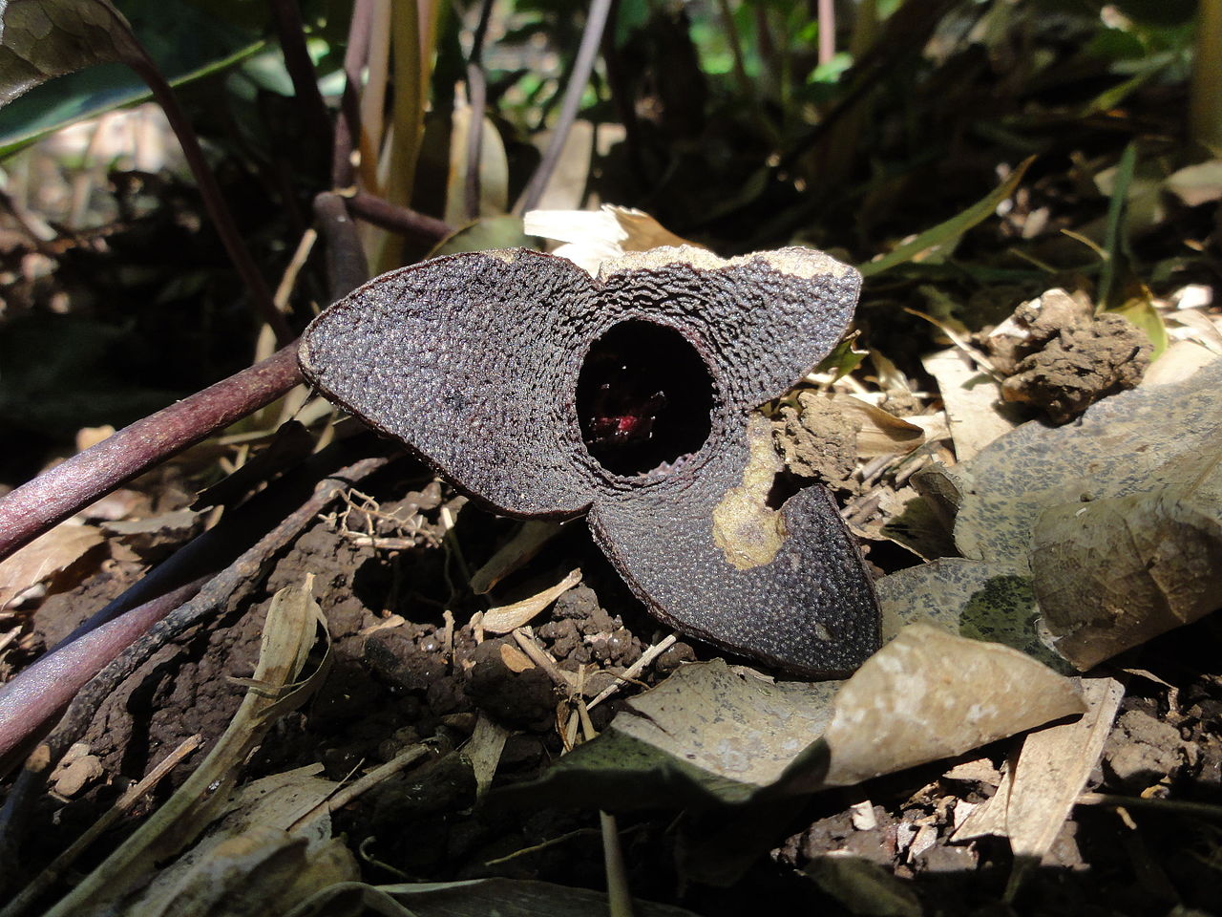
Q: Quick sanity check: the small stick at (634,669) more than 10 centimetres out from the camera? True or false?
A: false
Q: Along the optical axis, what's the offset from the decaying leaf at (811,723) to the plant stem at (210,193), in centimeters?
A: 3 centimetres
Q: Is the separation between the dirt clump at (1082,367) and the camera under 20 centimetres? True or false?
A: true
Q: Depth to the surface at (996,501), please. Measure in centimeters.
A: 9 centimetres
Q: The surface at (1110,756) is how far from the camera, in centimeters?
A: 7 centimetres
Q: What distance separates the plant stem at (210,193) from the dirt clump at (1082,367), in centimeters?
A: 8 centimetres
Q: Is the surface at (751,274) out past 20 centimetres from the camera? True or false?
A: false
